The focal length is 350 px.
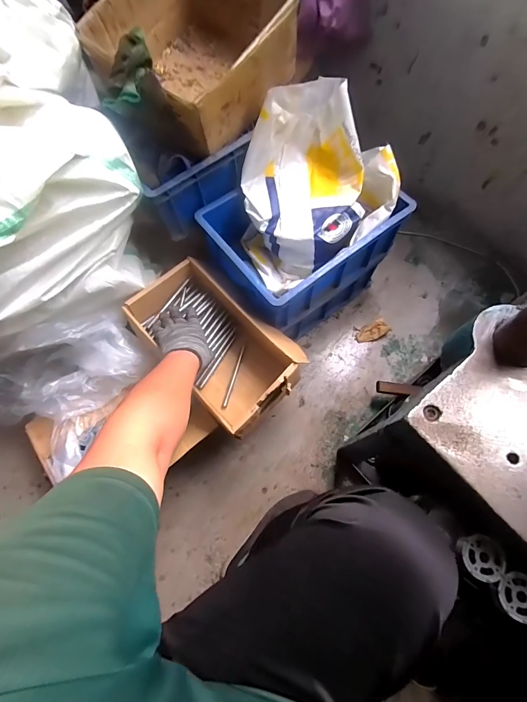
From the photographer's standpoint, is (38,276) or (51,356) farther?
(51,356)

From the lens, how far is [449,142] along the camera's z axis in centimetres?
94.6

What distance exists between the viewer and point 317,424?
0.862m

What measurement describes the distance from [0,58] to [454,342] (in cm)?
77.1

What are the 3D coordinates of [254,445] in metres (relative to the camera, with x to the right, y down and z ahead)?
(-0.021, 0.232, 0.849)

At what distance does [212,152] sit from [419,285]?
66.6cm

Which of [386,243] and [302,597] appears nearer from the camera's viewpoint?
[302,597]

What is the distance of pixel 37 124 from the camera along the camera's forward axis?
1.689ft

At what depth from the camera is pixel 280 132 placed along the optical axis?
692 millimetres

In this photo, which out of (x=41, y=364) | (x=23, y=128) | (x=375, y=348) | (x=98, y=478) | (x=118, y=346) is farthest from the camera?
(x=375, y=348)

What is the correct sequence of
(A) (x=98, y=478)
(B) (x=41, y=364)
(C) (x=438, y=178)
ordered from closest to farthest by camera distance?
(A) (x=98, y=478) → (B) (x=41, y=364) → (C) (x=438, y=178)

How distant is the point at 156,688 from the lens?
203 millimetres

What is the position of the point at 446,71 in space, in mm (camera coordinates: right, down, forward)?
(447, -685, 846)

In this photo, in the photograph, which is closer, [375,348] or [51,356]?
[51,356]

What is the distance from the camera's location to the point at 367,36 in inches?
33.83

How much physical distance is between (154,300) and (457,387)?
0.631 metres

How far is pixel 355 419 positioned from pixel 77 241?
2.331 feet

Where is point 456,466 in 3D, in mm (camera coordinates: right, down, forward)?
(229, 138, 410)

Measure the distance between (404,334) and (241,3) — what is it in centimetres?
81.3

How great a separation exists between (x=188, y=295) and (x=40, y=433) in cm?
44.5

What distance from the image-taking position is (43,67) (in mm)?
563

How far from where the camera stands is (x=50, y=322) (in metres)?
0.669

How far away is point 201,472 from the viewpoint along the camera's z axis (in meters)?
0.824
